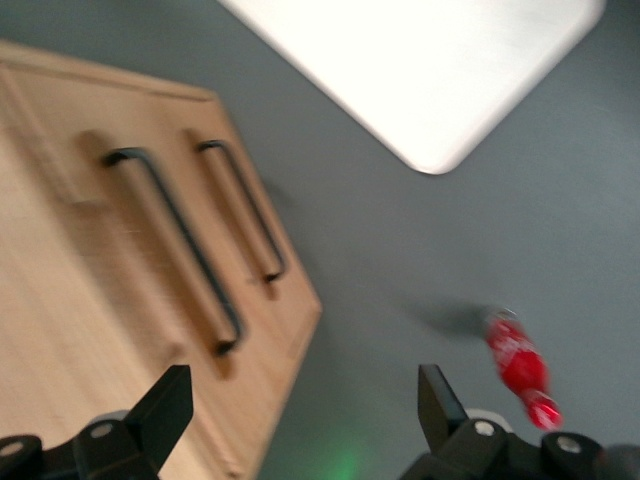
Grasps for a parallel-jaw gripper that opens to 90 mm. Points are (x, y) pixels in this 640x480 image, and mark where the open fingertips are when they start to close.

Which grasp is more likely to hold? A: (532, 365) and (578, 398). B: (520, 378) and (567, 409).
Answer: B

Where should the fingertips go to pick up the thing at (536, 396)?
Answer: [[510, 402], [557, 387]]

